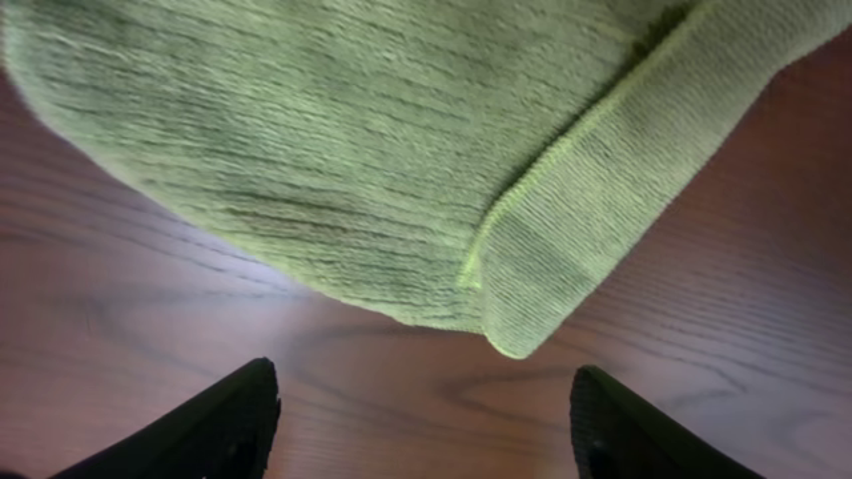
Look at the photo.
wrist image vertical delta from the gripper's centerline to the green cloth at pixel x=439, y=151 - up: 0.030 meters
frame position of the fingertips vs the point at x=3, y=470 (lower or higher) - higher
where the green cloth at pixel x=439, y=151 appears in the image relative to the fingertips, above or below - above
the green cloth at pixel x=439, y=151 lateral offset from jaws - right: 0.007 meters
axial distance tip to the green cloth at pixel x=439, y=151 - 0.103 meters
